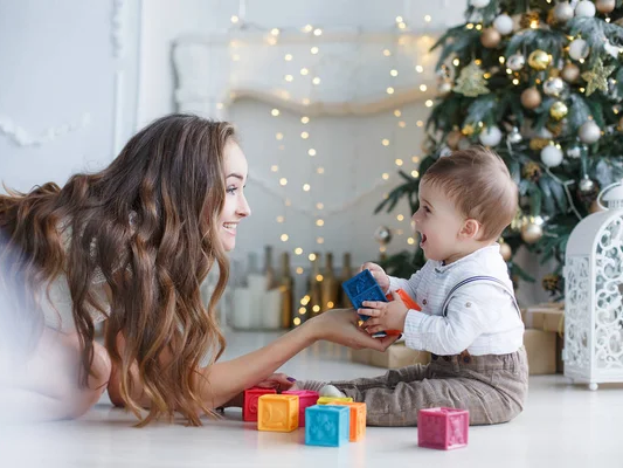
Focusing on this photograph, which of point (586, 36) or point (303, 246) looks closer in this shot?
point (586, 36)

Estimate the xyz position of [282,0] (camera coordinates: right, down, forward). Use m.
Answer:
(-0.16, -1.29, 4.85)

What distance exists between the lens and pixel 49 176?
457cm

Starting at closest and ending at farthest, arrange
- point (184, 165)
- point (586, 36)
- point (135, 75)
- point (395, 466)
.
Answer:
1. point (395, 466)
2. point (184, 165)
3. point (586, 36)
4. point (135, 75)

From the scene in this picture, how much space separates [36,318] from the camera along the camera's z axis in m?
1.70

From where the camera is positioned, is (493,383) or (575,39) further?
(575,39)

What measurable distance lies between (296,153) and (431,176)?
2973 mm

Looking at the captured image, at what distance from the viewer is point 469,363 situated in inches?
74.4

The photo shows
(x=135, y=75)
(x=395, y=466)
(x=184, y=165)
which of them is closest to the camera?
(x=395, y=466)

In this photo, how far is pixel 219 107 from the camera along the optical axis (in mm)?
4659

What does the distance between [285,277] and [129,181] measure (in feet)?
9.84

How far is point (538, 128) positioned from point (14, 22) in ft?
9.25

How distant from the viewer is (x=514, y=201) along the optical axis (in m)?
1.93

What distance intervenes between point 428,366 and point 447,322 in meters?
0.21

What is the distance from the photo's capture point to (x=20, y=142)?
457 centimetres

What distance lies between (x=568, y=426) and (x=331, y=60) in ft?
10.2

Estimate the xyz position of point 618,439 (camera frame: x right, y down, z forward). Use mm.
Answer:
(615, 410, 1756)

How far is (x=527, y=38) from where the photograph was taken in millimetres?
3345

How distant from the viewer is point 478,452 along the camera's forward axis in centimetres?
157

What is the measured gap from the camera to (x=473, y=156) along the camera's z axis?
6.19 ft

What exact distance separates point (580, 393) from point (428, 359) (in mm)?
623

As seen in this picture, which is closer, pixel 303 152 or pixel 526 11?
pixel 526 11

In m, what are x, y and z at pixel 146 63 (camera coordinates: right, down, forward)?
(-0.85, -0.88, 4.54)
